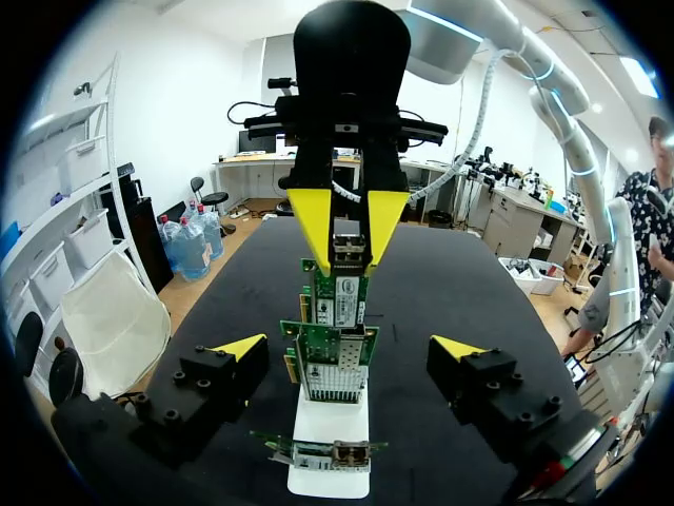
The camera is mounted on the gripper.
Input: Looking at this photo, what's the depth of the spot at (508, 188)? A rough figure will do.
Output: 1.9 metres
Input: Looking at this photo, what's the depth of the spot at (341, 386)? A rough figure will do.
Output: 0.2 metres
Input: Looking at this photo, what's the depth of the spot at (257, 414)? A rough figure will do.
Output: 0.2 metres
